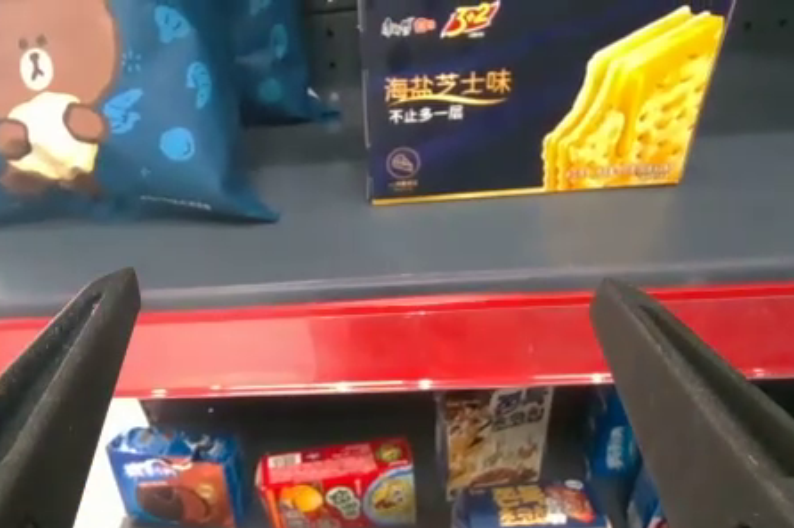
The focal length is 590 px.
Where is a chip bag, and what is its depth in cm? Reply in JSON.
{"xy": [88, 107], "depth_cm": 28.0}
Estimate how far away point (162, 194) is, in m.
0.301
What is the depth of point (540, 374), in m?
0.260
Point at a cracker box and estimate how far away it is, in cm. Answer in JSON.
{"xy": [543, 98], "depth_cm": 28.3}
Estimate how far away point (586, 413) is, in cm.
63.8
